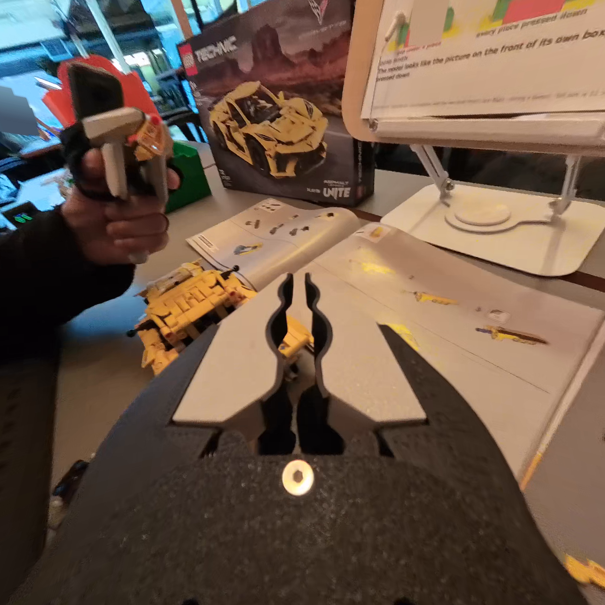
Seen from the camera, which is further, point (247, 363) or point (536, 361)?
point (536, 361)

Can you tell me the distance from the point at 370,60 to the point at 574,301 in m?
0.324

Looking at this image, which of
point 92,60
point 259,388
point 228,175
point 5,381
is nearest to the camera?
point 259,388

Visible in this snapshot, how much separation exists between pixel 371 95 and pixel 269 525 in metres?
0.377

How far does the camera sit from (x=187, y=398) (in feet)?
0.227

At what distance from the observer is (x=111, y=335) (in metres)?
0.330

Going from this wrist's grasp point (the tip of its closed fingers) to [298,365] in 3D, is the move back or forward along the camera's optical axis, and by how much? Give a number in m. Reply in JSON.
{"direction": "forward", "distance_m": 0.091}

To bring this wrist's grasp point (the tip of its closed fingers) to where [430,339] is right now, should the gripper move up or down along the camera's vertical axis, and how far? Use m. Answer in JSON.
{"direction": "down", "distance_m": 0.049}

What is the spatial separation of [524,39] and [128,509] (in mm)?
337

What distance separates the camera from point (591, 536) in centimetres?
13.3

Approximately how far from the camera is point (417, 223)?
36.5 centimetres

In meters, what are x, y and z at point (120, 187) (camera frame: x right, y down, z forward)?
(-0.156, -0.099, 0.218)

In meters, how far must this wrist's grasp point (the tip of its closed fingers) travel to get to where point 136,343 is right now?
0.263

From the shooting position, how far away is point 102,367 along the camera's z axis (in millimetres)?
292

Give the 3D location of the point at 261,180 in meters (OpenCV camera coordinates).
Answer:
(-0.089, -0.262, 0.543)

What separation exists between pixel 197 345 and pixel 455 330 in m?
0.231

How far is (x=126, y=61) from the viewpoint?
4.529m

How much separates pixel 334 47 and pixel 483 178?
5.554 feet

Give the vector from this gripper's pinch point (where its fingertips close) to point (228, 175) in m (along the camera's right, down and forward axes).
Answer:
(-0.174, -0.286, 0.451)

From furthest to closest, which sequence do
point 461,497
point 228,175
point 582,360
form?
1. point 228,175
2. point 582,360
3. point 461,497

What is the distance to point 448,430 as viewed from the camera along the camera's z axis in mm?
61

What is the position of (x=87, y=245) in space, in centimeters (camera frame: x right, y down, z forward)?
(-24.5, -6.5, 28.9)

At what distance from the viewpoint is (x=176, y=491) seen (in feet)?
0.156

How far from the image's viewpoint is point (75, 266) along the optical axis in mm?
292

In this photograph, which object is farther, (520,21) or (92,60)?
(92,60)

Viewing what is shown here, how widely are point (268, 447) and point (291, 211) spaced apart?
1.298 ft
